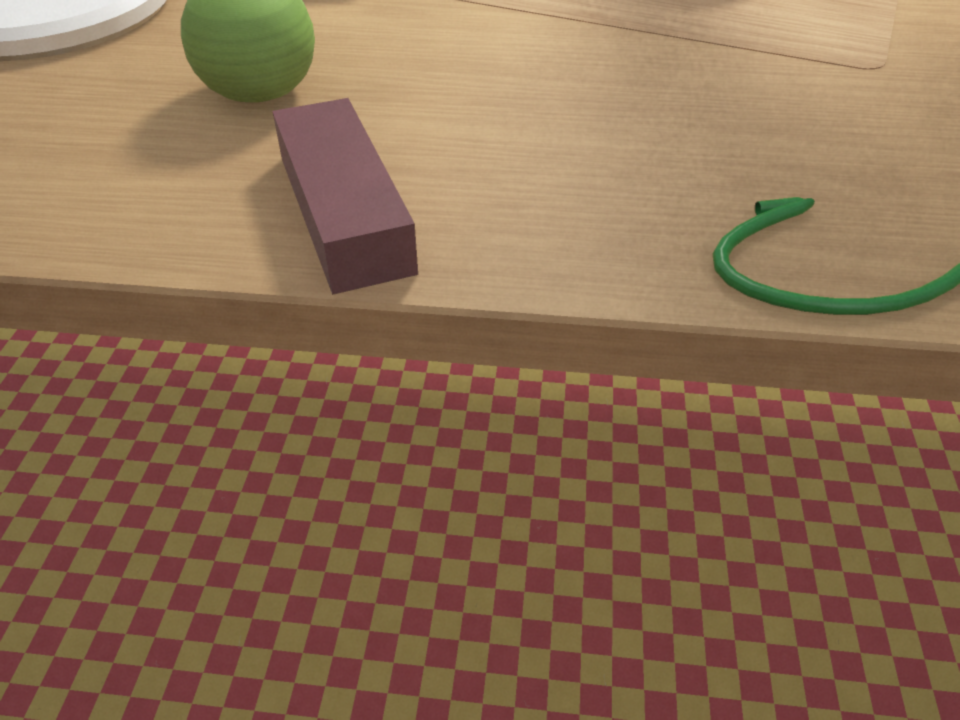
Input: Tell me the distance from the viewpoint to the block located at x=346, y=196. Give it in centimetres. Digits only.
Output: 32.4
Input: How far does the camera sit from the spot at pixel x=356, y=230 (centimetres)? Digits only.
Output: 30.9
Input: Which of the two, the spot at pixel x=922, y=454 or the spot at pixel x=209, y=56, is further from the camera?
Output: spot at pixel x=922, y=454
